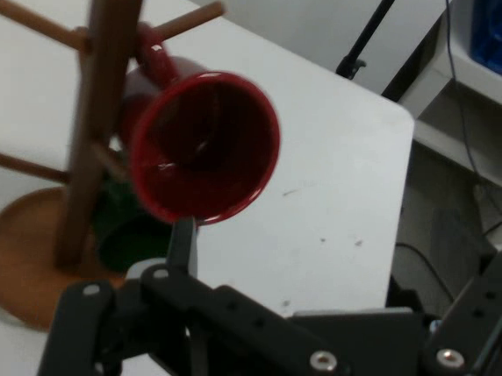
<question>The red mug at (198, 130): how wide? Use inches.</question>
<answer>4.0 inches</answer>
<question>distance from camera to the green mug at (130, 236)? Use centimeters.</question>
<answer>43.4 centimeters</answer>
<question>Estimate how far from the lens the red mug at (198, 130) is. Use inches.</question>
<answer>14.5 inches</answer>
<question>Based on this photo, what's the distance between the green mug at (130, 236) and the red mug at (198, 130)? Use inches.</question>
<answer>4.8 inches</answer>
